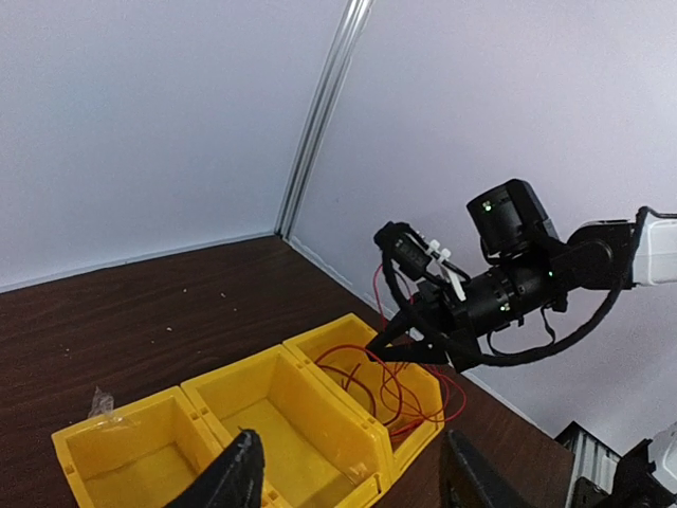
the yellow tray located at (325, 457) up/down offset (gripper frame) = Down by 23.4 cm
the yellow tray located at (325, 457) depth along approach from fingertips = 15.8 cm
the yellow tray located at (325, 457) left/right of gripper = Left
